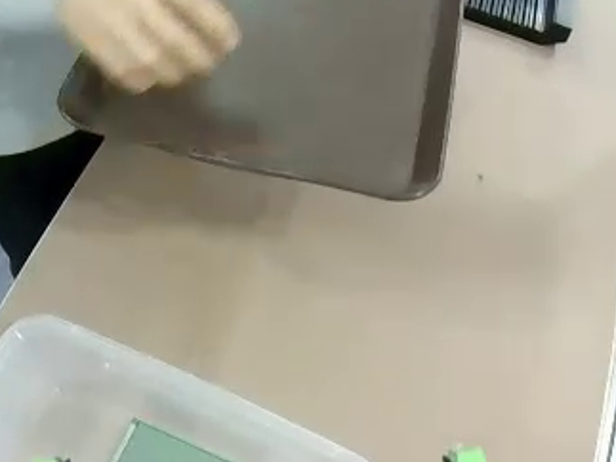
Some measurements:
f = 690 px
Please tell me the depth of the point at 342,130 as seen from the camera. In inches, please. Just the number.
20.0
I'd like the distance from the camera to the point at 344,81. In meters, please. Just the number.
0.534
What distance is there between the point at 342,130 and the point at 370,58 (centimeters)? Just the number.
8.0
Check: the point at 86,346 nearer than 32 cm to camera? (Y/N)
N
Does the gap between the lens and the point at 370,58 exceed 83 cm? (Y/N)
N
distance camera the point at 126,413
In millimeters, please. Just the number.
582
